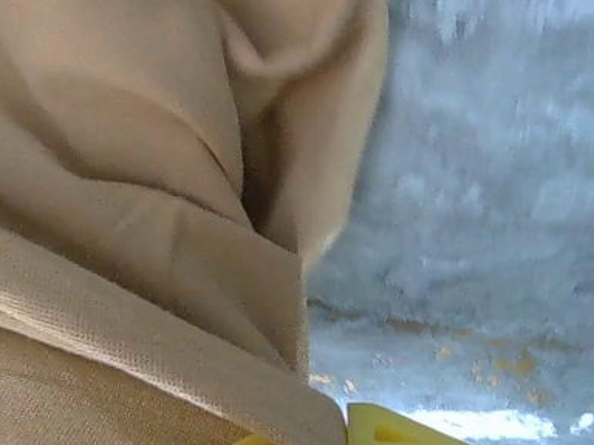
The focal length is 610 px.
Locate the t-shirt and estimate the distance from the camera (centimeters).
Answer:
(70, 150), 10.2 centimeters

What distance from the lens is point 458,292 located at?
114mm

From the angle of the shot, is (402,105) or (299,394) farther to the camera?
(402,105)

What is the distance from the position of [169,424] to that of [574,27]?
0.092 metres

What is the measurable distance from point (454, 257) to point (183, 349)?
0.190 ft

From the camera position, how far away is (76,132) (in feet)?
0.333

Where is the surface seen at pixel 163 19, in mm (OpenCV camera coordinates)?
(-22, -33, 100)

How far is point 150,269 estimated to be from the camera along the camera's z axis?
9.4 centimetres

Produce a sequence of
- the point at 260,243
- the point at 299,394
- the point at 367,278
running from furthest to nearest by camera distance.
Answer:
the point at 367,278, the point at 260,243, the point at 299,394

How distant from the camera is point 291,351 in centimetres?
9.7

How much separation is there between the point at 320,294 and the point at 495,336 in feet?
0.118

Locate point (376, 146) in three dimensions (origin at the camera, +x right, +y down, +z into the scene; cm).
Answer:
(1.5, -1.5, 11.6)

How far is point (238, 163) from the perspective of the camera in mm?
106

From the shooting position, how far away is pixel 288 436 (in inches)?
2.83

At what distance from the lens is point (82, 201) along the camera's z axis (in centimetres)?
9.7

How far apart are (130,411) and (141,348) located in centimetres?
2.1

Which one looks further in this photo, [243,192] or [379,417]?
[243,192]

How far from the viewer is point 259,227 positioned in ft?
0.368
